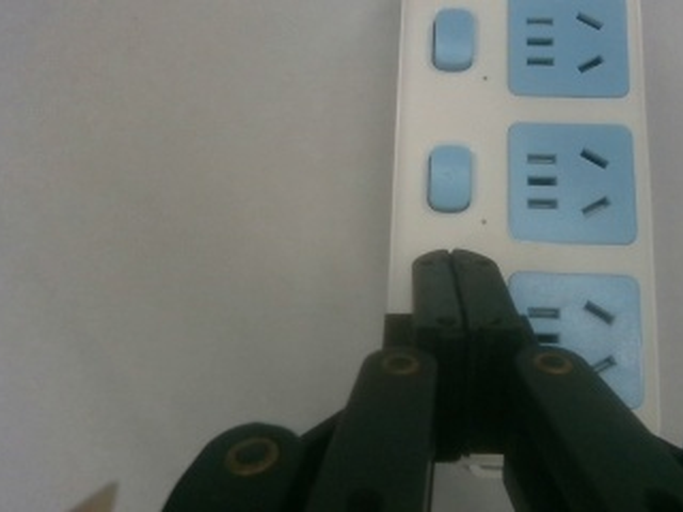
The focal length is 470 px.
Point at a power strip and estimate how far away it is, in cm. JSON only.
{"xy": [521, 154], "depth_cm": 12.8}
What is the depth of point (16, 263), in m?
0.158
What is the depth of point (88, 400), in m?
0.149
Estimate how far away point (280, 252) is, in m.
0.155
